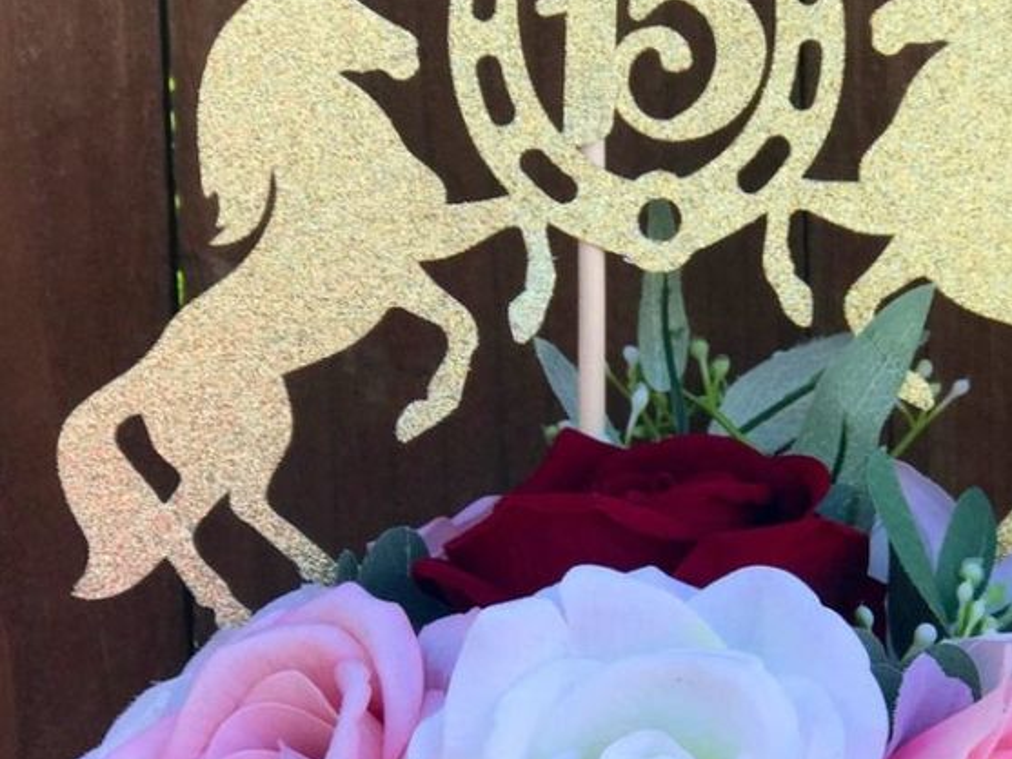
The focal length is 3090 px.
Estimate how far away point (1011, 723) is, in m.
0.458
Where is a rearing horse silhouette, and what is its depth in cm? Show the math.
Location: (275, 291)
Opposite edges: (117, 591), (378, 19)
Apparent size = sqrt((378 - 117)**2 + (591 - 19)**2) = 629 px
Actual size ~ 11.1 cm
Distance = focal length * actual size / apparent size = 3090 * 11.1 / 629 = 54.5 cm
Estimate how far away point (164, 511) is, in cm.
54.9
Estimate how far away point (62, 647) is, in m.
0.622
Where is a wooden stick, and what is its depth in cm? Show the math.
Location: (591, 324)
Opposite edges: (591, 146), (595, 436)
Apparent size = sqrt((595 - 591)**2 + (436 - 146)**2) = 290 px
Actual size ~ 5.1 cm
Distance = focal length * actual size / apparent size = 3090 * 5.1 / 290 = 54.3 cm
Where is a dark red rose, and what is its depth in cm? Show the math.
Location: (654, 520)
Opposite edges: (415, 567), (862, 534)
Apparent size = sqrt((862 - 415)**2 + (567 - 534)**2) = 448 px
Actual size ~ 7.1 cm
Distance = focal length * actual size / apparent size = 3090 * 7.1 / 448 = 49.0 cm
